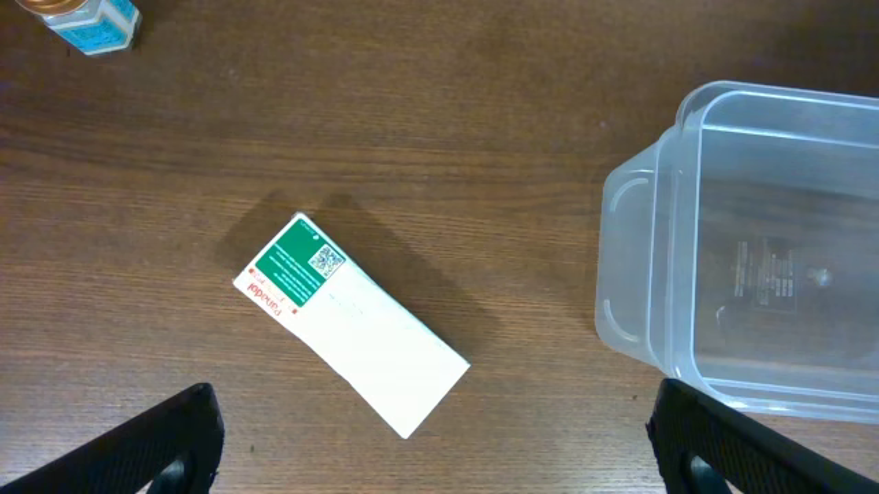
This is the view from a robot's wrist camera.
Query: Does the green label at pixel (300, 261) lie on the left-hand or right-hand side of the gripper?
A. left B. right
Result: A
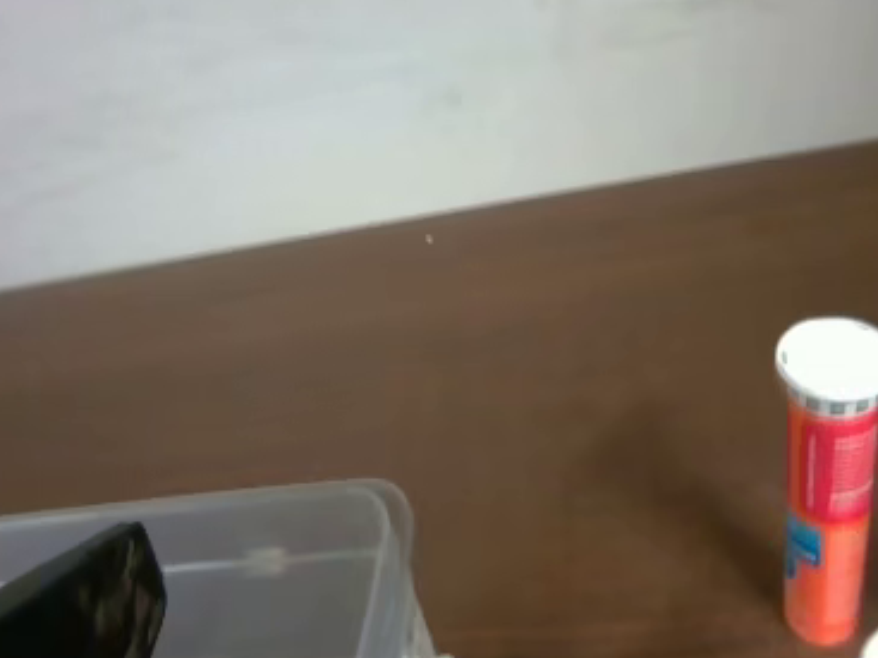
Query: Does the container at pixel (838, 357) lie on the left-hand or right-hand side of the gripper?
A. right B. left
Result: A
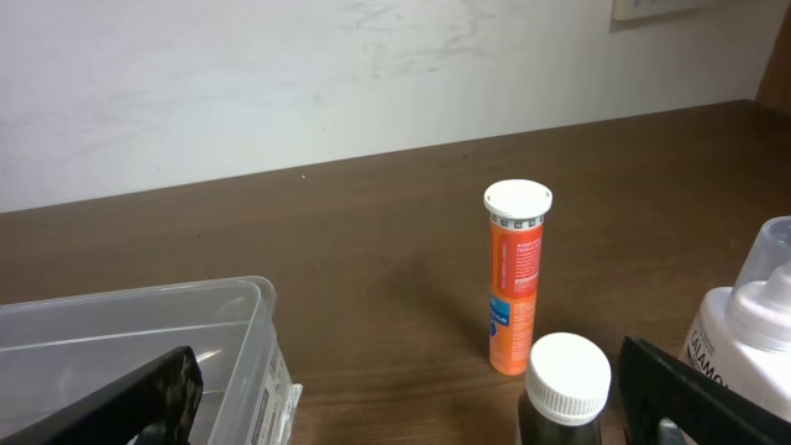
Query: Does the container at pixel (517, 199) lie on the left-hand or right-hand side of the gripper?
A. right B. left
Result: A
